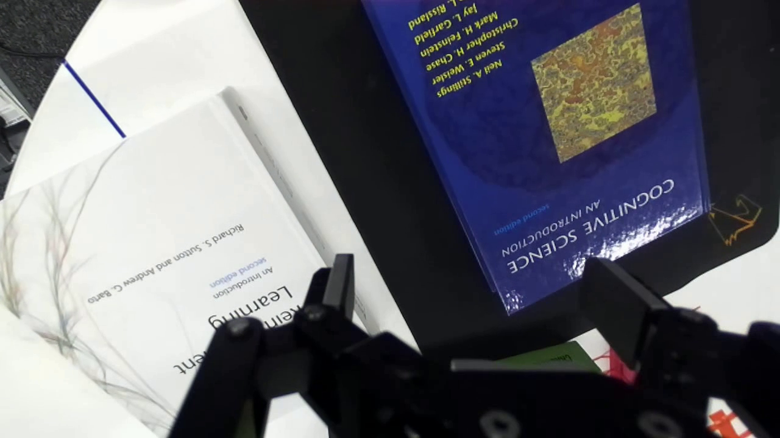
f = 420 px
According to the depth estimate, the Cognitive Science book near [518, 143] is 274 millimetres from the camera.
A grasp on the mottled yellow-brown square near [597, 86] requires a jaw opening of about 74 millimetres.
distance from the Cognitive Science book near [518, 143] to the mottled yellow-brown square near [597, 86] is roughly 61 millimetres
